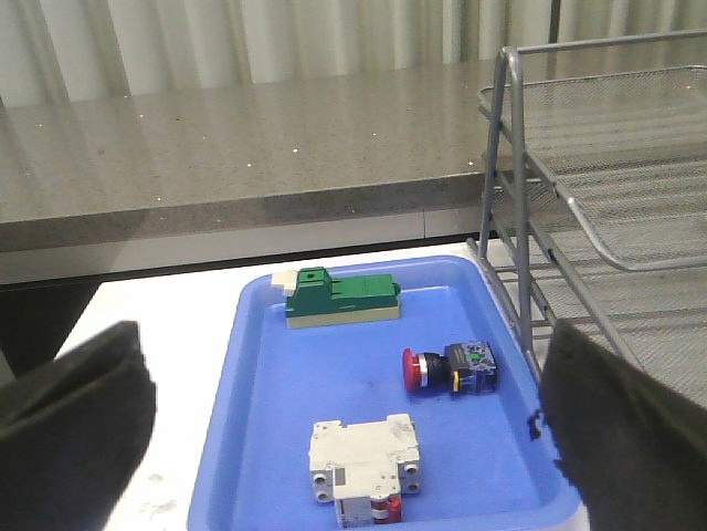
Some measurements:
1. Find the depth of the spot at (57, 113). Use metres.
about 1.129 m
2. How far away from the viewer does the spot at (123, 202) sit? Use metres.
about 0.677 m
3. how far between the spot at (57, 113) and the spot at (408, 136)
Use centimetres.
about 77.4 cm
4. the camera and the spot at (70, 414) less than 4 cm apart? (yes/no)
no
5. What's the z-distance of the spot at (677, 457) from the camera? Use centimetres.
about 6.7 cm
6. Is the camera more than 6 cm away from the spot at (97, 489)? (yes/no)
yes
